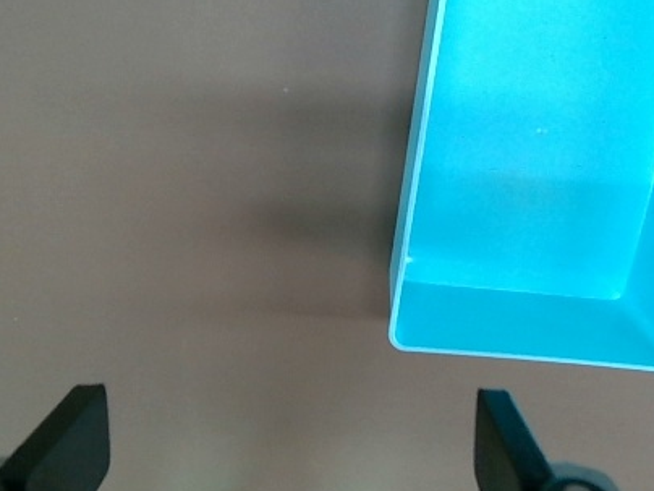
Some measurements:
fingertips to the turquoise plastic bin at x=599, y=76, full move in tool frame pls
Right 23.1 centimetres, then up 10.1 centimetres, then forward 36.8 centimetres
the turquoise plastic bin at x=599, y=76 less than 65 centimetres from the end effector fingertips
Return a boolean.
True
